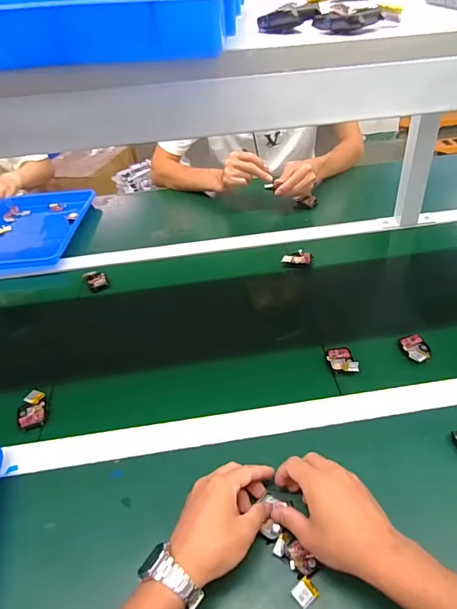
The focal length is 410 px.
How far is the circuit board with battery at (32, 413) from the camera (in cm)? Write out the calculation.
Edge pixels: (32, 390), (32, 429)
Physical size ≈ 5.6 cm
Apparent size = 429 - 390 = 39 px
Depth = focal length × physical size / apparent size = 410 × 5.6 / 39 = 58.9 cm
